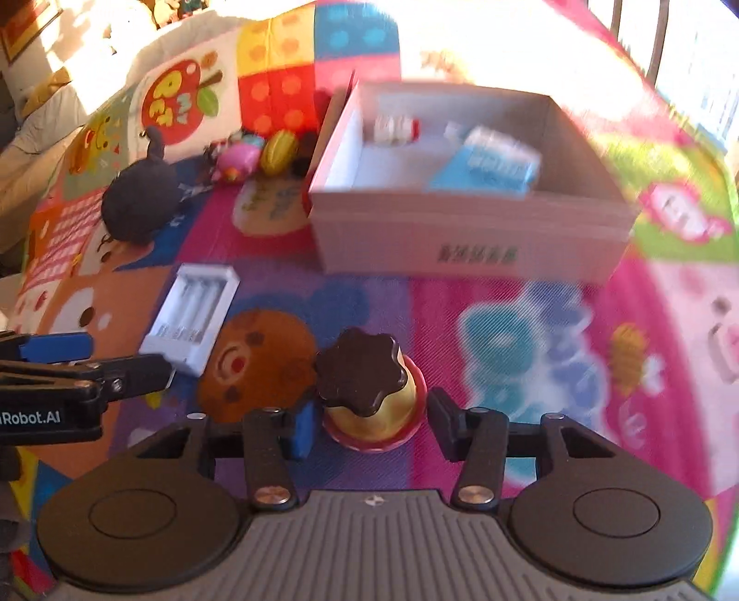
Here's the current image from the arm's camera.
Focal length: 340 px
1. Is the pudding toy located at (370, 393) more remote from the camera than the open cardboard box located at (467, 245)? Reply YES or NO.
NO
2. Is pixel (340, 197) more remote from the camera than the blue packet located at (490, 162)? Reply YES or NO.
NO
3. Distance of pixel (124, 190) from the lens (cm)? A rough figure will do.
The depth is 24 centimeters.
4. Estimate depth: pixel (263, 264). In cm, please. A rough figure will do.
About 25 centimeters.
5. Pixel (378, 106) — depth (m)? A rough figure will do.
0.30 meters.
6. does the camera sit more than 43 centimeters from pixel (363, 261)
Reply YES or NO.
NO
